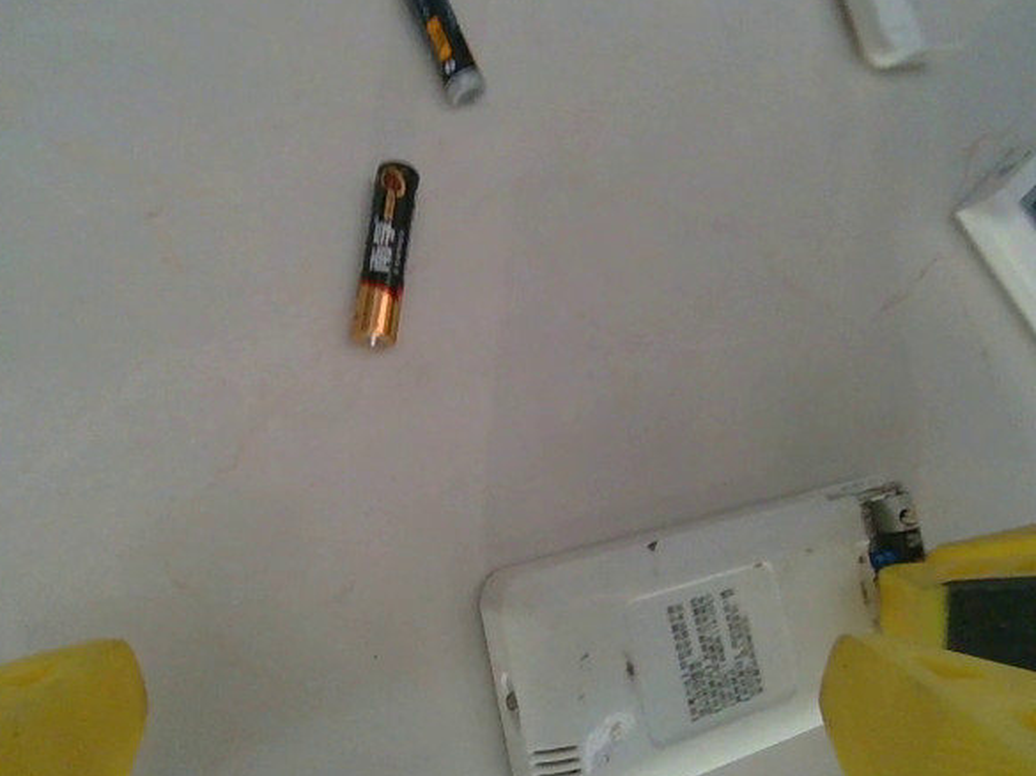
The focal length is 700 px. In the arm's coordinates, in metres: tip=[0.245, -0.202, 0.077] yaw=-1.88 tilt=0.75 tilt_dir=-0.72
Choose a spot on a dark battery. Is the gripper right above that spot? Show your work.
Dark battery: at (463, 82)
Spot straight below the gripper: (383, 635)
Gap right in the picture ≈ 0.016 m
Gap up in the picture ≈ 0.132 m
Picture right, in the arm's axes = (cos(yaw), sin(yaw)) = (cos(-1.88), sin(-1.88)) = (-0.304, -0.953)
Picture up, in the arm's axes = (-sin(yaw), cos(yaw)) = (0.953, -0.304)
Move = gap right * picture right + gap up * picture up = 0.016 * (-0.304, -0.953) + 0.132 * (0.953, -0.304) = (0.121, -0.055) m
New position = tip + move = (0.245, -0.202) + (0.121, -0.055) = (0.366, -0.257) m
Distance to move = sqrt(0.121^2 + (-0.055)^2) = 0.133 m
Lined up (within 0.02 m)? 0.133 >= 0.02, so no
